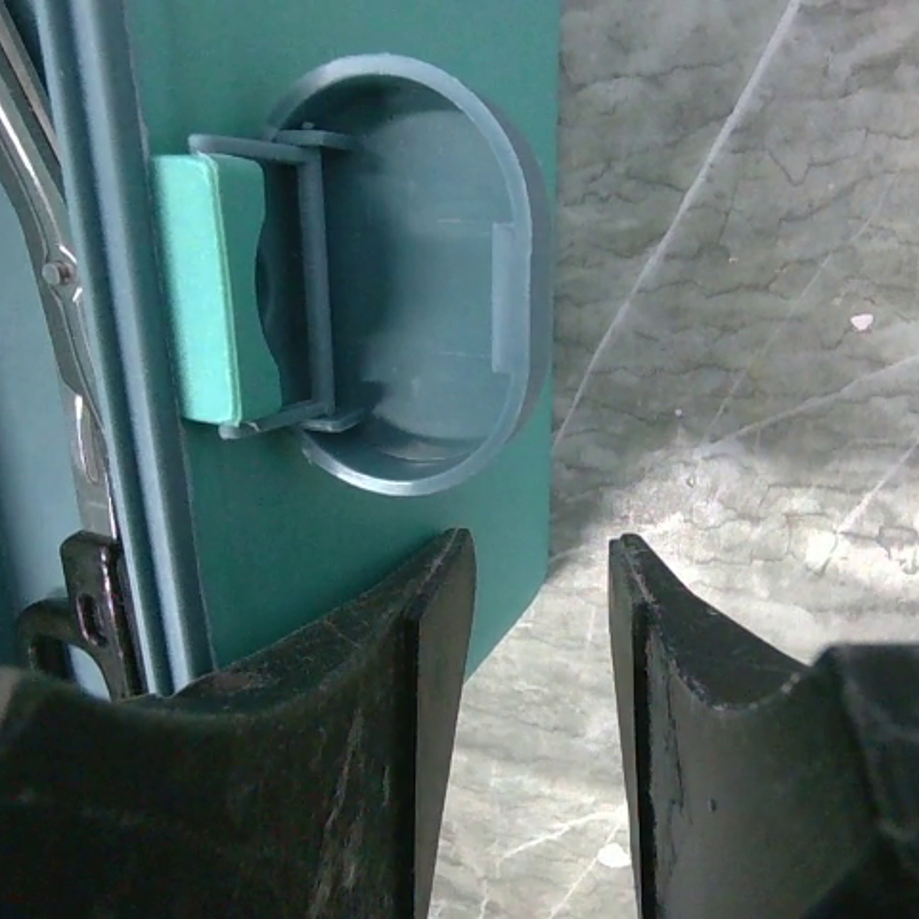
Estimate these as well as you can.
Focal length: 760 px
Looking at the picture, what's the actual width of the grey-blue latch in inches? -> 2.2
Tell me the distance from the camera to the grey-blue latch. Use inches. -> 4.7
